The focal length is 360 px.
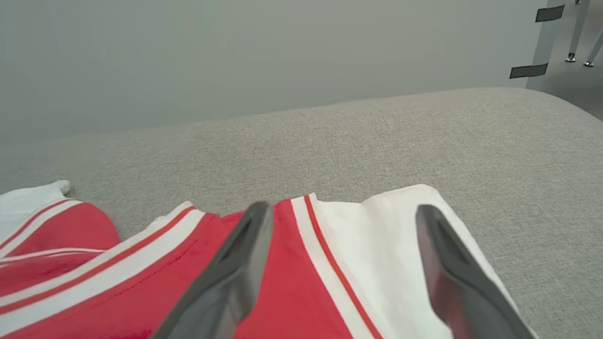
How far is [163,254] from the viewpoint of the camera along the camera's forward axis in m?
0.19

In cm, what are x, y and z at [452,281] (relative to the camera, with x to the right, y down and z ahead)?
(3.3, 2.5, 7.6)

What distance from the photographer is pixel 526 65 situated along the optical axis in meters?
0.59

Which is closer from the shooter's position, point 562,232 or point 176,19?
point 562,232

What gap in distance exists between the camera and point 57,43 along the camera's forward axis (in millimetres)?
564

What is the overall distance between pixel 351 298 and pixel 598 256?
0.15 m

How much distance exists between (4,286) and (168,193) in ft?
0.40

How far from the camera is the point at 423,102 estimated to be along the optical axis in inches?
15.22

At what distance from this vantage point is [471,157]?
0.28 meters

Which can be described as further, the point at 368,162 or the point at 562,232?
the point at 368,162

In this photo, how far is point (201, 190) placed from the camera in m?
0.28

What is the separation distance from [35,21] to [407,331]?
64.7 centimetres

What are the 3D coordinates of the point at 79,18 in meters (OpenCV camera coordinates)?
(-0.321, -0.219, 0.545)

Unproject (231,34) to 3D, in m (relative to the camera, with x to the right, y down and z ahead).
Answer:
(-0.105, -0.204, 0.561)

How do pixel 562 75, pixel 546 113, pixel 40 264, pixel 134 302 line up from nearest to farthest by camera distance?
pixel 134 302 → pixel 40 264 → pixel 546 113 → pixel 562 75

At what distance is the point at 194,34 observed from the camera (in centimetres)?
55.9

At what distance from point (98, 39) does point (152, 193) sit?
401mm

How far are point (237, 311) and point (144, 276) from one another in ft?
0.38

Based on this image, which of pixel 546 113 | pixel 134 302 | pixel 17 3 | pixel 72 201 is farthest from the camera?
pixel 17 3

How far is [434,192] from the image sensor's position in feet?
0.80

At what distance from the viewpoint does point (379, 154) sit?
29.4cm

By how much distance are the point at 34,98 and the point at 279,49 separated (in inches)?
16.14

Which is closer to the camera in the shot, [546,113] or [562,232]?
[562,232]
